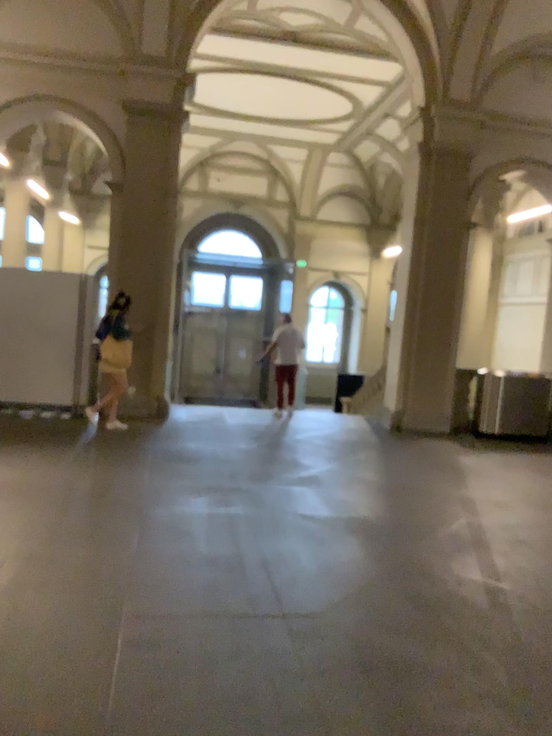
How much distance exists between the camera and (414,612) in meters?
3.35

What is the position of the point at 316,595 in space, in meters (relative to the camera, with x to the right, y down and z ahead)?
(0.22, 1.28, 3.47)

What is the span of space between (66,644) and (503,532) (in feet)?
11.1

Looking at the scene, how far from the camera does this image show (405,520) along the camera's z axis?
489cm

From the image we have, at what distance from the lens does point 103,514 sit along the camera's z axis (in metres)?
4.45

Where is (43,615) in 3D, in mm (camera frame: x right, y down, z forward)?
(-1134, 1208, 3012)

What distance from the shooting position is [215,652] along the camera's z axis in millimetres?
2805

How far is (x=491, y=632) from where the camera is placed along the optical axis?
320cm

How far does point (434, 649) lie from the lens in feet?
9.78

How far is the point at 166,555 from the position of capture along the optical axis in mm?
3855

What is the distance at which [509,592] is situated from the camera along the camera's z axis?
3713 millimetres

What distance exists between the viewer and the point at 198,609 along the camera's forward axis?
10.5 feet

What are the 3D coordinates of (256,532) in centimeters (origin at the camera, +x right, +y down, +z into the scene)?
(-15, 117, 438)

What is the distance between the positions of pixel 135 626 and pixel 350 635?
1.05 metres
